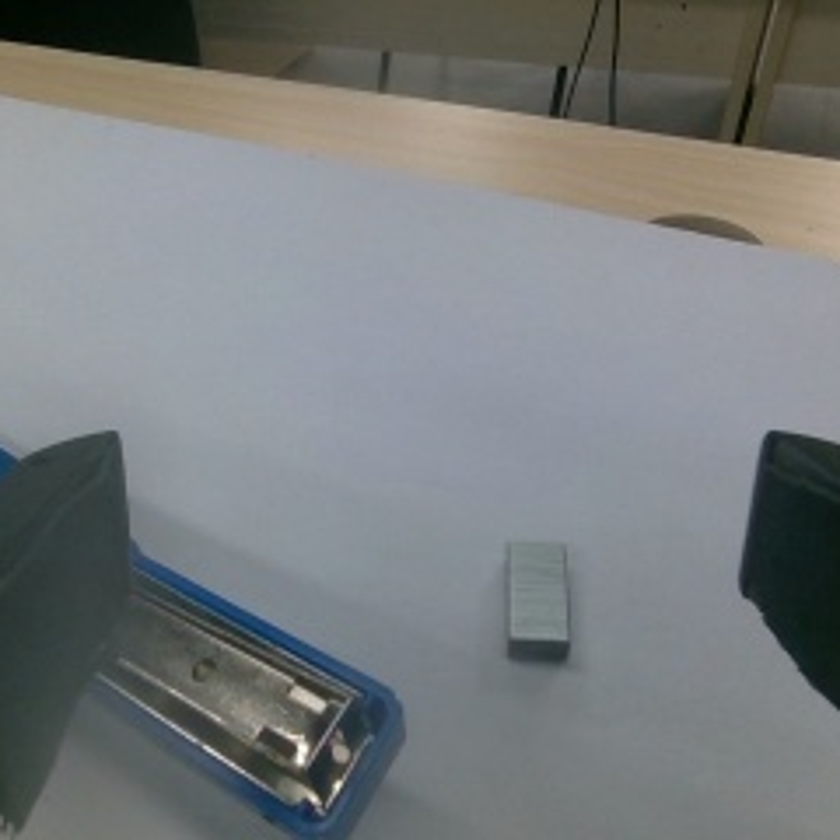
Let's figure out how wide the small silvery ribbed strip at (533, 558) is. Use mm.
approx. 12mm
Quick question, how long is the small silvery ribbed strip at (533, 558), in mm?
approx. 25mm
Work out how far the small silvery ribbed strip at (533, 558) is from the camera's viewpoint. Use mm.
approx. 167mm
